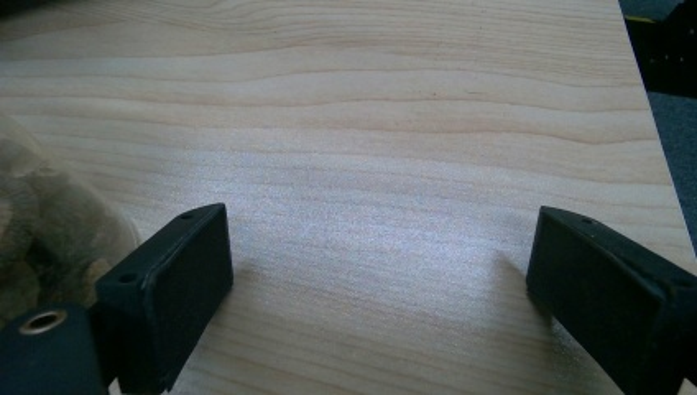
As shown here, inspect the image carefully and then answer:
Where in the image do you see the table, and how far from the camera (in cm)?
(393,106), 13.2 cm

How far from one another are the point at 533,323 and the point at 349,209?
0.061 meters

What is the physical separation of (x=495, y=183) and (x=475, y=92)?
0.130 feet

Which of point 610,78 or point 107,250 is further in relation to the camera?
point 610,78

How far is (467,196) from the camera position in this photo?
0.376 feet

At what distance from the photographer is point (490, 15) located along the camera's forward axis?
156 millimetres

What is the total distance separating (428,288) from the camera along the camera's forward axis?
0.101m

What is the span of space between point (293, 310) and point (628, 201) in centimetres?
11.0

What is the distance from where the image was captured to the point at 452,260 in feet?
0.344

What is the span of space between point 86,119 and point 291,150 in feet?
0.252

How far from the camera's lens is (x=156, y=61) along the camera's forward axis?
0.142 meters

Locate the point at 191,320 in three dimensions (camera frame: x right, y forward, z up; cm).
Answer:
(-3.1, 7.0, -2.4)

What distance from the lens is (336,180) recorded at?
0.384 feet

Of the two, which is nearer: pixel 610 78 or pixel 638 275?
pixel 638 275

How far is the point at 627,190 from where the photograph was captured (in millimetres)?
115

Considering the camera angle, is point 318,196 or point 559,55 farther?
point 559,55

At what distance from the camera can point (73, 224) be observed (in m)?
0.084

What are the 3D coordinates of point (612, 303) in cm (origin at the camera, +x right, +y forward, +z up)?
(4.9, 6.5, -1.9)
